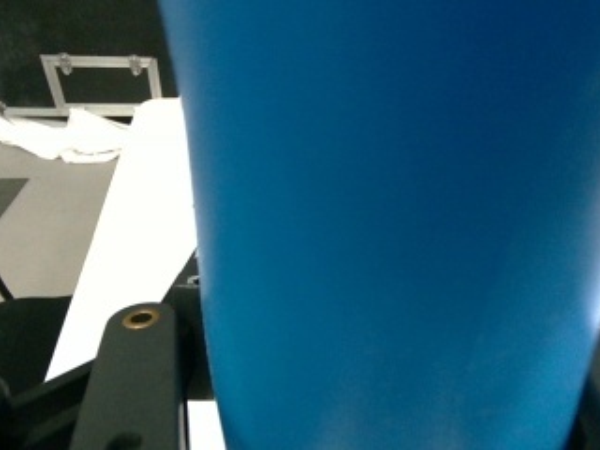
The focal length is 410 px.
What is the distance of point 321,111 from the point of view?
0.128 ft

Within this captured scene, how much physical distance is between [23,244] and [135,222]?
126.5 centimetres

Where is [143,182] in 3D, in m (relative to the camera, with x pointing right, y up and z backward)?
(-0.135, 0.037, -0.353)

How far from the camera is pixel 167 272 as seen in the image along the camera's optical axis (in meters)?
0.27

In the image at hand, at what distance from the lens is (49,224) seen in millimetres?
1401

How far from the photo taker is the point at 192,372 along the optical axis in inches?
3.15

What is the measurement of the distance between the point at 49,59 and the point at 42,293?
1.12 meters

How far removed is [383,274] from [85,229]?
1.53m

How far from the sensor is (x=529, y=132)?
0.04m

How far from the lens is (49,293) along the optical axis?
45.74 inches

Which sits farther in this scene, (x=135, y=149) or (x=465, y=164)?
(x=135, y=149)

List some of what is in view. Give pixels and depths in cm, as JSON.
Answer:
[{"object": "blue wall", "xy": [413, 216], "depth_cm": 4.2}]

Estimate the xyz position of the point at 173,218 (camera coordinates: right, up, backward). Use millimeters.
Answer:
(-98, 5, -316)

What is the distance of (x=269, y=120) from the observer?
0.137 feet

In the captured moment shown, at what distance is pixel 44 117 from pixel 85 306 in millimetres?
2045

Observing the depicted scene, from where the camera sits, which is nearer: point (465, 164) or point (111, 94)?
point (465, 164)

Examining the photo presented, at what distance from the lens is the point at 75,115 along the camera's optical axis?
5.935 feet

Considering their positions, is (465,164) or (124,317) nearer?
(465,164)
